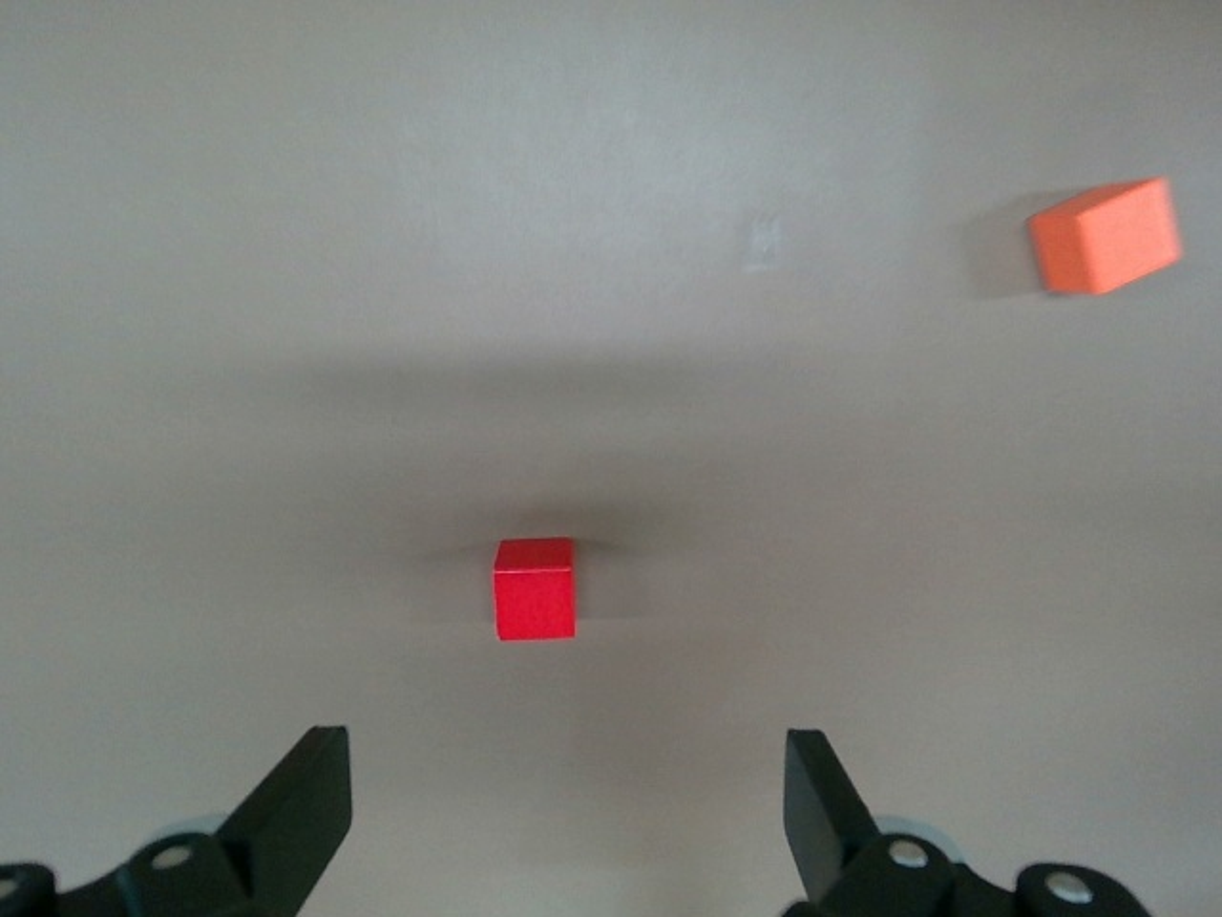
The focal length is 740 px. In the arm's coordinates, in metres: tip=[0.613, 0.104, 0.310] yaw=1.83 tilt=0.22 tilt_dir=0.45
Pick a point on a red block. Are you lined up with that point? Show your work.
Red block: at (531, 572)
Spot straight below the gripper: (577, 412)
Gap right in the image ≈ -0.031 m
Gap up in the image ≈ -0.084 m
Image right, in the arm's axes = (cos(yaw), sin(yaw)) = (cos(1.83), sin(1.83)) = (-0.256, 0.967)
Image up, in the arm's axes = (-sin(yaw), cos(yaw)) = (-0.967, -0.256)
Move = gap right × image right + gap up × image up = -0.031 × (-0.256, 0.967) + (-0.084) × (-0.967, -0.256) = (0.089, -0.008) m
Target = tip + move = (0.613, 0.104) + (0.089, -0.008) = (0.702, 0.096) m
Distance to move = √(0.089² + (-0.008)²) = 0.089 m
Lined up (within 0.02 m)? 0.089 ≥ 0.02, so no
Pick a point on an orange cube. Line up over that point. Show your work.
Orange cube: at (1114, 234)
Spot straight below the gripper: (577, 412)
Gap right in the image ≈ 0.306 m
Gap up in the image ≈ 0.103 m
Image right, in the arm's axes = (cos(yaw), sin(yaw)) = (cos(1.83), sin(1.83)) = (-0.256, 0.967)
Image up, in the arm's axes = (-sin(yaw), cos(yaw)) = (-0.967, -0.256)
Move = gap right × image right + gap up × image up = 0.306 × (-0.256, 0.967) + 0.103 × (-0.967, -0.256) = (-0.178, 0.270) m
Target = tip + move = (0.613, 0.104) + (-0.178, 0.270) = (0.435, 0.374) m
Distance to move = √((-0.178)² + 0.270²) = 0.323 m
Lined up to begin with (within 0.02 m)? 0.323 ≥ 0.02, so no
